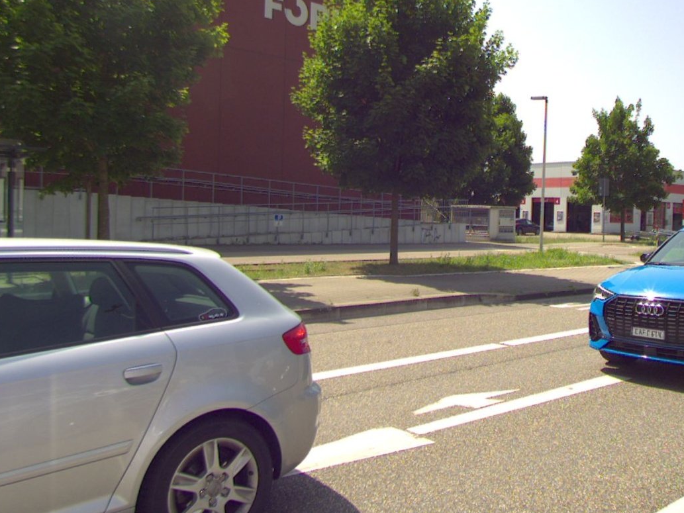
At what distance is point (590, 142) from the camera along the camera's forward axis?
39.3m

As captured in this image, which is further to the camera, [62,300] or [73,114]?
[73,114]

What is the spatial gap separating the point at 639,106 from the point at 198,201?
26.3 meters

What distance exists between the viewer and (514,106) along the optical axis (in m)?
42.3

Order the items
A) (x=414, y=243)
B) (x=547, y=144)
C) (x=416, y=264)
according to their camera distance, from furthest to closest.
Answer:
(x=414, y=243) > (x=547, y=144) > (x=416, y=264)

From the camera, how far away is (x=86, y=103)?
1110 centimetres

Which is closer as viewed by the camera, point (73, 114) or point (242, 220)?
point (73, 114)

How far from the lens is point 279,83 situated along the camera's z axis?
93.4 ft

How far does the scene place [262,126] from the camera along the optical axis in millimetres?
28185

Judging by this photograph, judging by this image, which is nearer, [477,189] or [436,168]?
[436,168]

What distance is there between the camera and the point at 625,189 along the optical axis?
126 feet

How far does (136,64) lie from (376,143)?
6.60 m

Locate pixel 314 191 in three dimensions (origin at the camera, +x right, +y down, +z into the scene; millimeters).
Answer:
(-1217, -2845, 29979)

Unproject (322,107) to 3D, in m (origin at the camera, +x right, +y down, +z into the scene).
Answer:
(-0.52, -3.94, 18.01)

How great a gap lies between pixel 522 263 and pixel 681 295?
13137 millimetres

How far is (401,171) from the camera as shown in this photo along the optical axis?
634 inches

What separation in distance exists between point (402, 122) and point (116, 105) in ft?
21.5

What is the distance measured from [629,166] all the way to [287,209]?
21777 mm

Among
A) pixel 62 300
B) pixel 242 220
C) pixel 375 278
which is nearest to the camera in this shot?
pixel 62 300

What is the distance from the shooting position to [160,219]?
24.2 meters

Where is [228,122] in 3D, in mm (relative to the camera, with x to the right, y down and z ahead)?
(-4605, -5289, 27257)

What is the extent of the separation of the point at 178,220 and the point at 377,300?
48.5 ft

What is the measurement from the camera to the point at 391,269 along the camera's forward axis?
54.4 feet
